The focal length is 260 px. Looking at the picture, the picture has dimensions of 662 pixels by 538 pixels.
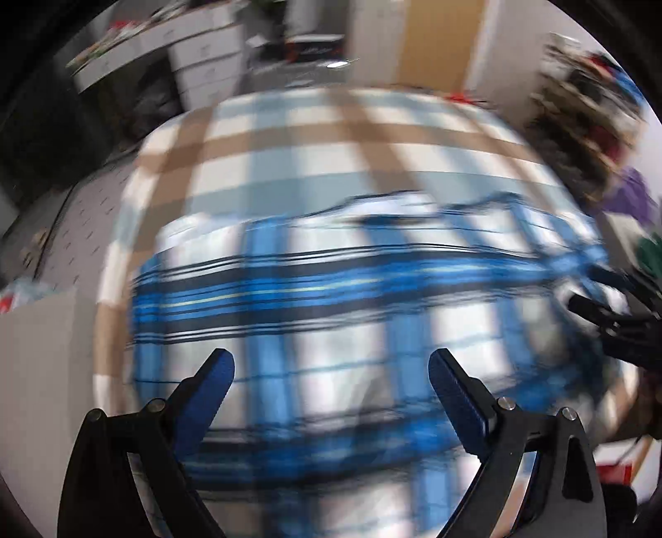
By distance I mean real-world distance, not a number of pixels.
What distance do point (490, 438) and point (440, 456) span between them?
0.09 metres

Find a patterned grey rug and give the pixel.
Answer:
(70,231)

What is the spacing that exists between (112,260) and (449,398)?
0.26 metres

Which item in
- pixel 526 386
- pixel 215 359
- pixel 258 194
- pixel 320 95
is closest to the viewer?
pixel 215 359

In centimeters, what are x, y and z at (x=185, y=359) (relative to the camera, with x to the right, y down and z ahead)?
(-8.7, 4.5, 13.2)

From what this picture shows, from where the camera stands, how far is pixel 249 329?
143 millimetres

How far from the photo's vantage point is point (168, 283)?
14.6 centimetres

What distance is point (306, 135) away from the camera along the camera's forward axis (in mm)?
274

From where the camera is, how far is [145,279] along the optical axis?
0.14m

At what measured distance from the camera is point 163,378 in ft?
0.41

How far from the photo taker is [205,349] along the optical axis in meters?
0.14

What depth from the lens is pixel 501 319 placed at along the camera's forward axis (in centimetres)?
15.2

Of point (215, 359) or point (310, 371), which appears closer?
point (215, 359)

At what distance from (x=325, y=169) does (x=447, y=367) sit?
0.22 meters

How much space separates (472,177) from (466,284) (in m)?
0.17

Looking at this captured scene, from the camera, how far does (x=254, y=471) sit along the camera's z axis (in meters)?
0.11

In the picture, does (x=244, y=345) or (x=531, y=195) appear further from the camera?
(x=531, y=195)

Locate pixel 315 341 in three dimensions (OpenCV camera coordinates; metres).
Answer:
(-0.008, 0.032, 0.144)
